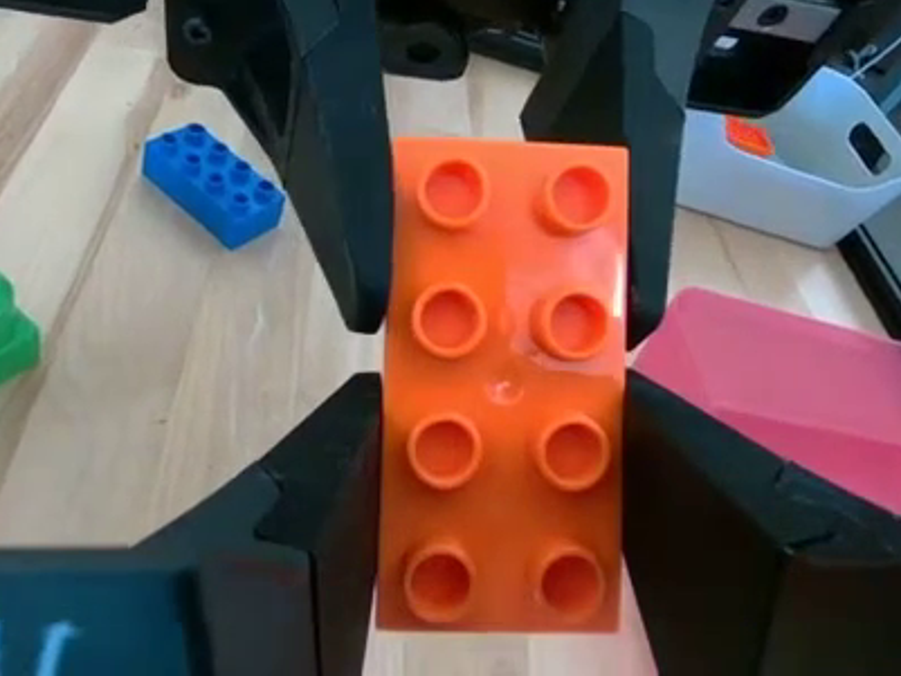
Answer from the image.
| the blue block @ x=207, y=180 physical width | 0.034m |
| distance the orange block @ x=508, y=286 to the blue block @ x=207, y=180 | 0.253m |
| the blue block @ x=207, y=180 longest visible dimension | 0.063m |
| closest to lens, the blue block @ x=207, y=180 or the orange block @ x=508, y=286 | the orange block |
